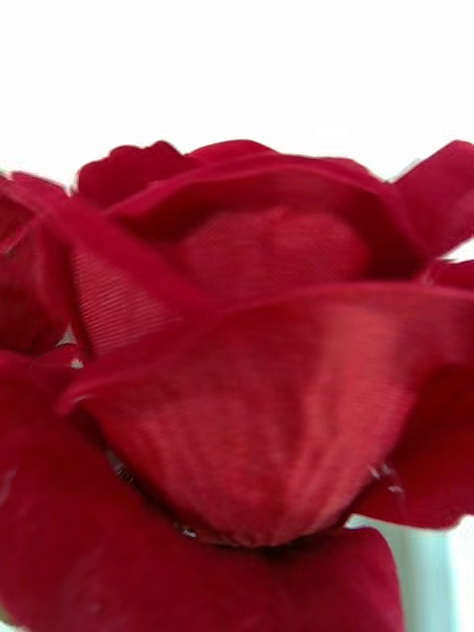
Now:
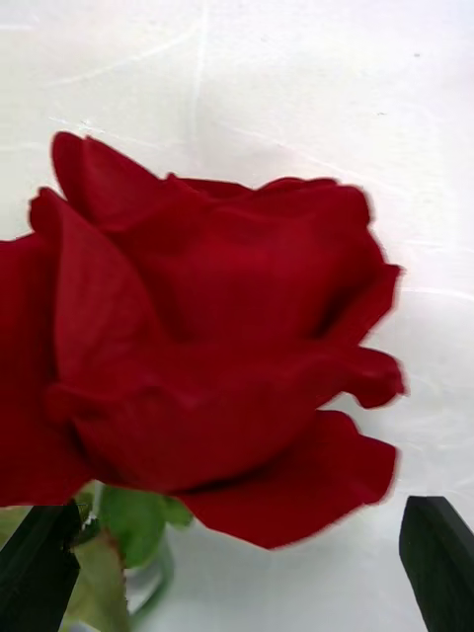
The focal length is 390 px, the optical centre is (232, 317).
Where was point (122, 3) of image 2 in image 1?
out of view
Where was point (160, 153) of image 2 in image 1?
out of view
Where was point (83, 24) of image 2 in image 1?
out of view
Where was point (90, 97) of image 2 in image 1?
out of view
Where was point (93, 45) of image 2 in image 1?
out of view
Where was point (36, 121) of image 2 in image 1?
out of view
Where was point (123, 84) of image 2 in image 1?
out of view
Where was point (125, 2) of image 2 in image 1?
out of view
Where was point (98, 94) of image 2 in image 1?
out of view
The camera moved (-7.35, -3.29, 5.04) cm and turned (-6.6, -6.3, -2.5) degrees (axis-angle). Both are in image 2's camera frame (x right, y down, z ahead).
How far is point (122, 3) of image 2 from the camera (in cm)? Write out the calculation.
In image 1: out of view, so can't triangulate
Depth ≈ 9.9 cm
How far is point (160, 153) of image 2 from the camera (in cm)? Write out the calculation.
In image 1: out of view, so can't triangulate
Depth ≈ 10.5 cm
